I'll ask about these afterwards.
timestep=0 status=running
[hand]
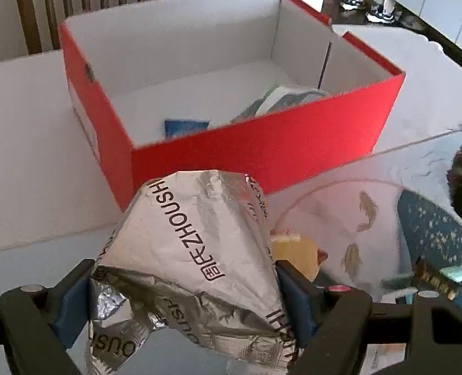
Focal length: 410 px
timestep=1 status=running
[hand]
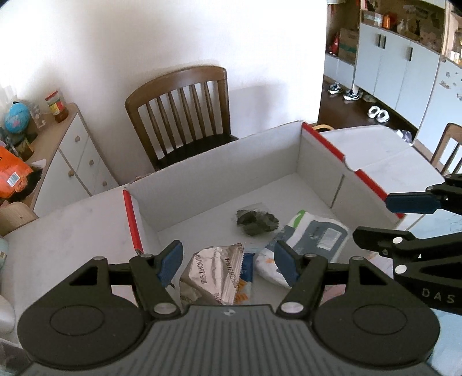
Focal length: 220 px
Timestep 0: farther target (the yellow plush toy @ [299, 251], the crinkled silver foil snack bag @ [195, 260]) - the yellow plush toy
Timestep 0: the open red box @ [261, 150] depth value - 321mm
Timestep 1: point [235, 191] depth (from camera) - 349mm
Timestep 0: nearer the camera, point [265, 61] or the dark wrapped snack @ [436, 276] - the dark wrapped snack @ [436, 276]
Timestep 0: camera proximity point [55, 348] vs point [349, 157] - point [55, 348]
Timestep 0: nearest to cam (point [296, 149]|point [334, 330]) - point [334, 330]
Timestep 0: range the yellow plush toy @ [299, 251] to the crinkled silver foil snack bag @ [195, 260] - 188mm
